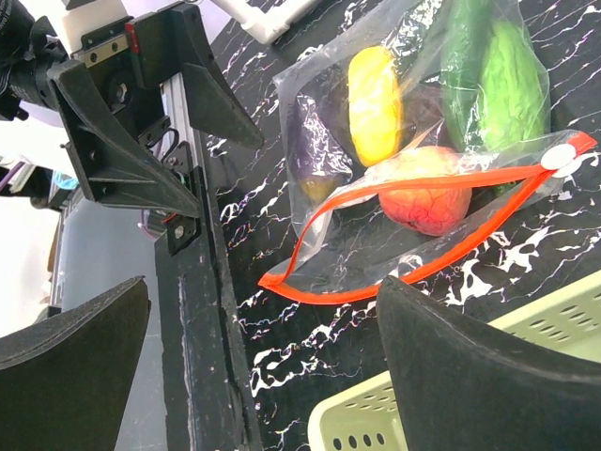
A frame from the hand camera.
Compute the depth of the spot at pixel column 28, row 247 in camera coordinates.
A) 2.344 metres B) 0.242 metres C) 1.100 metres D) 0.516 metres
Answer:
A
is the spot at pixel column 110, row 38 further away than 0.61 metres from cam
A) No B) Yes
Answer:
A
The spot at pixel column 216, row 359 vs the spot at pixel column 498, row 85, which is nearer the lens?
A) the spot at pixel column 498, row 85 B) the spot at pixel column 216, row 359
Answer:
A
